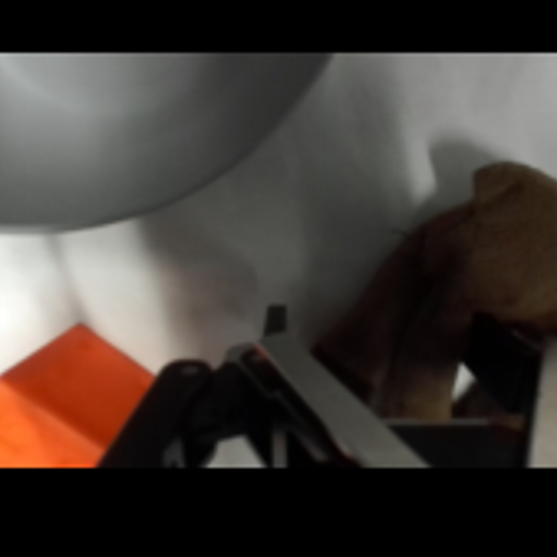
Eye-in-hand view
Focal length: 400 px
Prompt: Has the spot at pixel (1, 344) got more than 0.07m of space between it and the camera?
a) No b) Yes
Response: b)

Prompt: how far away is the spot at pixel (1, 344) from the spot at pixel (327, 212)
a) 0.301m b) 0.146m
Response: b)

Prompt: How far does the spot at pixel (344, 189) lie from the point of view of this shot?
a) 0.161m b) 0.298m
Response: a)

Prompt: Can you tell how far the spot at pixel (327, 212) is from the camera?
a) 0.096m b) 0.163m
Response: b)

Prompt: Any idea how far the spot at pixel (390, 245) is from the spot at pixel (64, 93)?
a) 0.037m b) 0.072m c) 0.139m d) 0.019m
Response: c)

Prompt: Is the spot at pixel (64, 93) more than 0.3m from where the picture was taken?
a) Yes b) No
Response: b)

